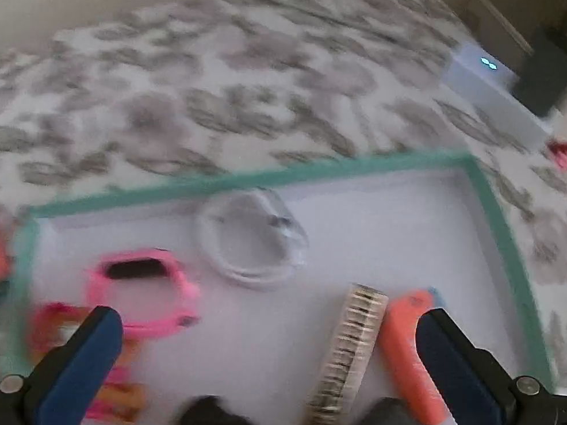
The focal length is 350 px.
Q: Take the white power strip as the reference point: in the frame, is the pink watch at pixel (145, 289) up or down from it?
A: Down.
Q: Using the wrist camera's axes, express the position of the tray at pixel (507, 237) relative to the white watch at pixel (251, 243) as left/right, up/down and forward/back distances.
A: Right by 0.153 metres, up by 0.003 metres and back by 0.031 metres.
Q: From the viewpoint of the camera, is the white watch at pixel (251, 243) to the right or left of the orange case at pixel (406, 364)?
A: Left.
